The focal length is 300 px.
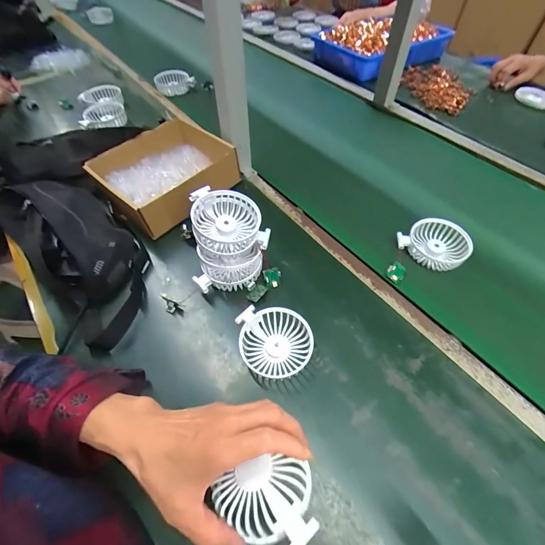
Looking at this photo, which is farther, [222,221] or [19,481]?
[222,221]

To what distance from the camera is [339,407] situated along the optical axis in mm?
356

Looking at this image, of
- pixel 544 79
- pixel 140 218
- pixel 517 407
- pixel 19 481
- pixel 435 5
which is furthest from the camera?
pixel 435 5

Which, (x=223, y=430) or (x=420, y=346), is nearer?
(x=223, y=430)

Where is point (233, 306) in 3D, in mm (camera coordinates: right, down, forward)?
(-57, 49, 440)

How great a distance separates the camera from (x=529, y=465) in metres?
0.310

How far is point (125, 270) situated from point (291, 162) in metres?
0.749

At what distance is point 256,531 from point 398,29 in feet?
2.762

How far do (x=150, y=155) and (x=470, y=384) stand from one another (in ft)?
2.058

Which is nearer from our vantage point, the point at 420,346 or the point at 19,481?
the point at 19,481

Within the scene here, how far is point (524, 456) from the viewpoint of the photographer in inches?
12.40

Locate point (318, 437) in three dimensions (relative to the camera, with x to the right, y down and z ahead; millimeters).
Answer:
(52, 185, 341)

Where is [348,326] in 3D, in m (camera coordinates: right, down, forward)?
(0.103, 0.073, 0.410)

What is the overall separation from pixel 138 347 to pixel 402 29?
0.773 meters

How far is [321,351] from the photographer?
0.392m

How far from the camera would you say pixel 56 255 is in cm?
44.0

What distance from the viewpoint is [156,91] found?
2.665ft

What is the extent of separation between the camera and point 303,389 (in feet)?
1.203

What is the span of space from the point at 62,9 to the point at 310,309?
67.99 inches

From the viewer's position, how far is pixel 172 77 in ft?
2.731

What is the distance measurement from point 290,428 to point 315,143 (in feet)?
2.941

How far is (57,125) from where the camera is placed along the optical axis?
83.4 centimetres

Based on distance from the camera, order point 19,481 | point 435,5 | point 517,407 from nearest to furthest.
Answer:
point 19,481, point 517,407, point 435,5
